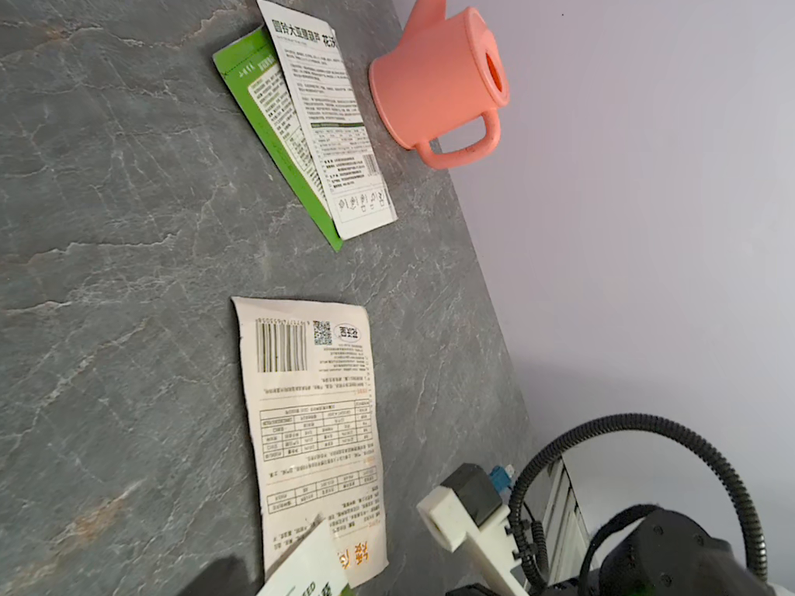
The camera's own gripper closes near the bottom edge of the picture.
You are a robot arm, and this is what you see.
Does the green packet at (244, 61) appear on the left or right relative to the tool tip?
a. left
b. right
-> a.
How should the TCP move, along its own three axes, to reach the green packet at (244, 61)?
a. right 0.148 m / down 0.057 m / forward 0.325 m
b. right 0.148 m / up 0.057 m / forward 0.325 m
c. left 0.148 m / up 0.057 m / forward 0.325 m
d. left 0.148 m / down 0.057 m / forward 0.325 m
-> c.
